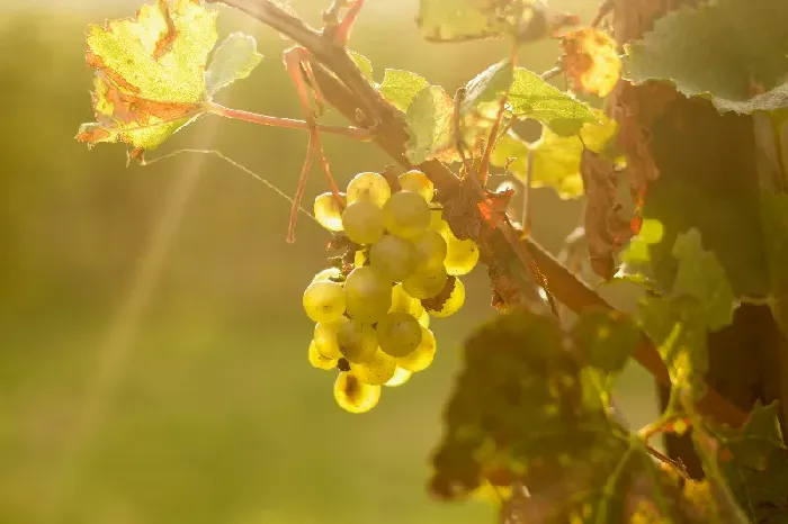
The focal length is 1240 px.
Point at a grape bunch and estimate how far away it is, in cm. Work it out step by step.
Position in the image: (384, 285)
Endpoints: (357, 410), (409, 172)
Size in pixels = √((409 - 357)² + (410 - 172)²) = 244 px
True size ≈ 7.7 cm
Depth = focal length × true size / size in pixels = 1240 × 7.7 / 244 = 39.1 cm
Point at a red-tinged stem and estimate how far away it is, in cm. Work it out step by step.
Position in the image: (286, 122)
Endpoints: (206, 109), (370, 136)
Size in pixels = √((370 - 206)² + (136 - 109)²) = 166 px
True size ≈ 5.3 cm
Depth = focal length × true size / size in pixels = 1240 × 5.3 / 166 = 39.6 cm
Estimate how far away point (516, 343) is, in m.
0.312
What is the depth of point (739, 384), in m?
0.420
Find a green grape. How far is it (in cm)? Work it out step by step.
Position in the image: (367, 295)
Endpoints: (365, 265), (370, 323)
Size in pixels = √((370 - 365)² + (323 - 265)²) = 58 px
True size ≈ 1.8 cm
Depth = focal length × true size / size in pixels = 1240 × 1.8 / 58 = 38.5 cm
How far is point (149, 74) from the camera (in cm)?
42.3
